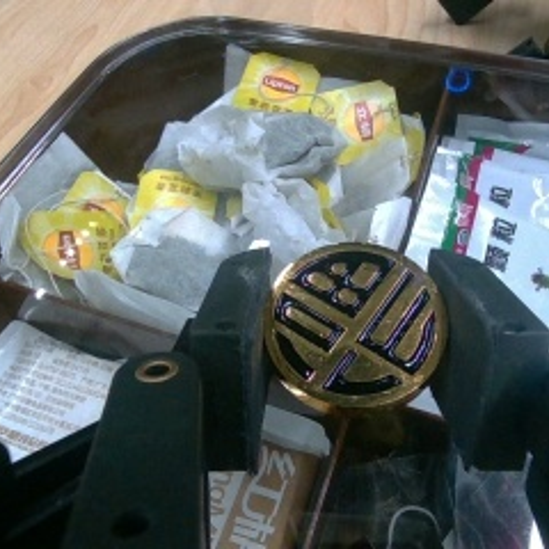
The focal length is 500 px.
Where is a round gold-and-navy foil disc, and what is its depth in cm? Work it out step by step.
Pixel: (353, 314)
Edges: (266, 325), (444, 325)
Apparent size = 444 - 266 = 178 px
True size: about 2.8 cm
Depth = focal length * true size / apparent size = 500 * 2.8 / 178 = 7.9 cm
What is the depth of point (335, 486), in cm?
12.4
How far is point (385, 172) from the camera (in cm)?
17.0
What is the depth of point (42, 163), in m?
0.16
